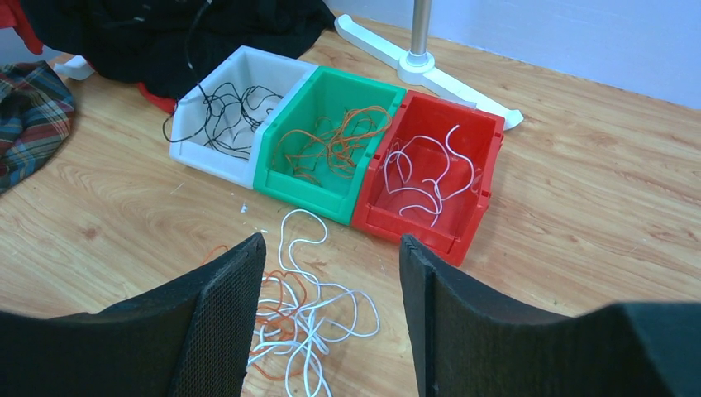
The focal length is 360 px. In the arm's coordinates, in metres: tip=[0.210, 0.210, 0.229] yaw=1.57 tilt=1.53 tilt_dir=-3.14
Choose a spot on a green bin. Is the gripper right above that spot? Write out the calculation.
Green bin: at (306, 194)
Spot straight below the gripper: (337, 367)
Gap right in the picture: about -0.037 m
Gap up in the picture: about 0.165 m
Picture right, in the arm's axes = (cos(yaw), sin(yaw)) = (cos(1.57), sin(1.57)) = (0.001, 1.000)
Picture up, in the arm's axes = (-sin(yaw), cos(yaw)) = (-1.000, 0.001)
Move = gap right * picture right + gap up * picture up = -0.037 * (0.001, 1.000) + 0.165 * (-1.000, 0.001) = (-0.165, -0.037) m
Goal = tip + move = (0.210, 0.210) + (-0.165, -0.037) = (0.045, 0.173) m
Distance to move = sqrt((-0.165)^2 + (-0.037)^2) = 0.169 m
Lined up (within 0.02 m)? 0.169 >= 0.02, so no
